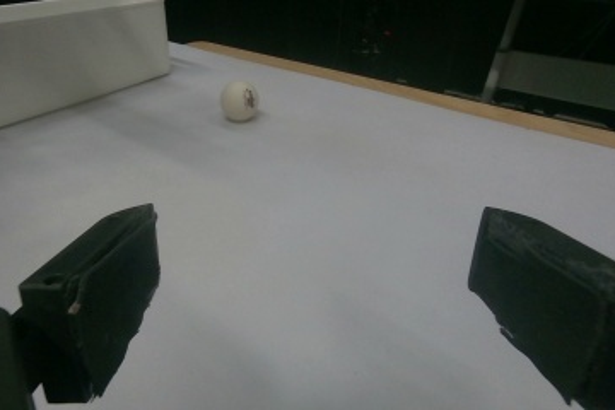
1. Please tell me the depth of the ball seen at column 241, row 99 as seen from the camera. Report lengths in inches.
14.5
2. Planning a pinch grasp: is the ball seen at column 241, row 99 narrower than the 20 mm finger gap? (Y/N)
N
